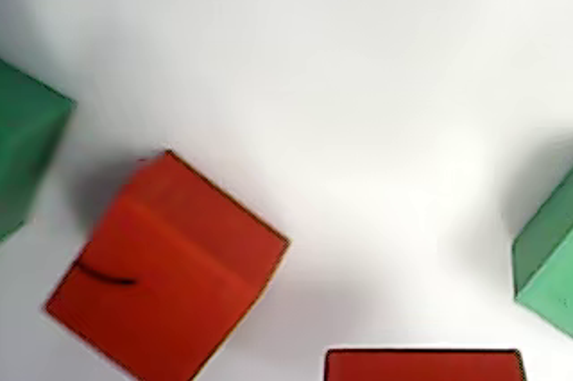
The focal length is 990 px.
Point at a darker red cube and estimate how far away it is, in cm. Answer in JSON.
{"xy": [176, 262], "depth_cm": 11.9}
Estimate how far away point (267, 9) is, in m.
0.123
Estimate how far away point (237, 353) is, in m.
0.142
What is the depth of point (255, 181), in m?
0.132
